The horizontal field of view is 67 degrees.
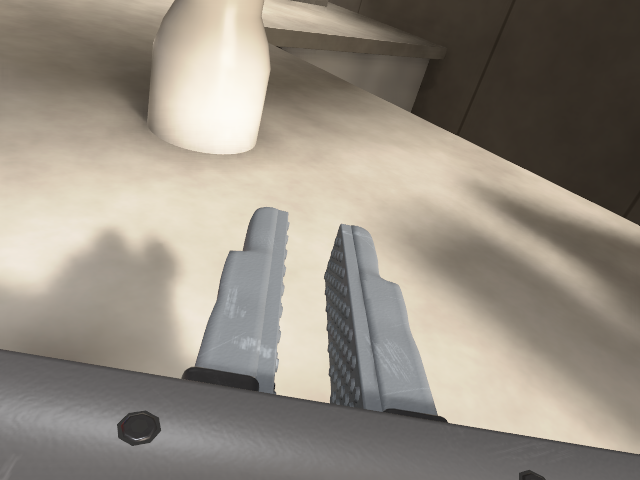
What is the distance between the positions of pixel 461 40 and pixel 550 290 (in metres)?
1.52

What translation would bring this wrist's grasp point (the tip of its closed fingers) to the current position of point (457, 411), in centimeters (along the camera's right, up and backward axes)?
(7.1, -8.3, -8.4)

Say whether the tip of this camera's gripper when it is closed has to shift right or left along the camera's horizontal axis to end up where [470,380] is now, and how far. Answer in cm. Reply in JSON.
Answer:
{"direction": "right", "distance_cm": 8.4}

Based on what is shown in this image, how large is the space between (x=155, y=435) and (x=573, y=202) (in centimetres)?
59.4

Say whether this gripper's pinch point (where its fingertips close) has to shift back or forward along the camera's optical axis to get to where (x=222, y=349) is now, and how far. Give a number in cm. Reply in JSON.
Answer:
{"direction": "back", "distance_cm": 6.5}

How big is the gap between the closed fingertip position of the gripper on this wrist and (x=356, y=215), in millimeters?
238

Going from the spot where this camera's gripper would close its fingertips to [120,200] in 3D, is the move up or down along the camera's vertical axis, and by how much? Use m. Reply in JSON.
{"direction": "up", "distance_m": 0.027}

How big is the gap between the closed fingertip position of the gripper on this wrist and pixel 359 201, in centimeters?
26.3

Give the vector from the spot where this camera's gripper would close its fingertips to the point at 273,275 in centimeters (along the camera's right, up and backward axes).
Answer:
(-0.7, -0.7, 3.9)

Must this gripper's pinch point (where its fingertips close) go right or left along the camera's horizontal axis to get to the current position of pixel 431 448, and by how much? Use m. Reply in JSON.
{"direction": "right", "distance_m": 0.019}

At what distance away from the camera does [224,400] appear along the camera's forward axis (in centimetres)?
6.2

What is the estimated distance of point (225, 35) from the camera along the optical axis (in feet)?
1.23

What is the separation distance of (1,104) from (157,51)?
0.14 meters

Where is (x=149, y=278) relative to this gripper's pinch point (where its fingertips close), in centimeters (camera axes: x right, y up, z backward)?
(-8.8, -2.0, -10.8)

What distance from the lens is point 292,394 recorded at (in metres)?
0.22

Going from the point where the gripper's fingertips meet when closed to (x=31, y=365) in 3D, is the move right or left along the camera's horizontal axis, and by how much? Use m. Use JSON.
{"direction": "left", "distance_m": 0.032}

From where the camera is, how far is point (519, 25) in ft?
5.01

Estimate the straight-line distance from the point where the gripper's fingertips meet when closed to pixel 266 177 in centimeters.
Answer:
26.0

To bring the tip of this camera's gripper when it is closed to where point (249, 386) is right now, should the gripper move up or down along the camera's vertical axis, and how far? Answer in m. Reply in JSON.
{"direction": "down", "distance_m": 0.022}

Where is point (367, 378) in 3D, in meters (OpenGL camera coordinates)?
(0.009, -0.026, -0.092)
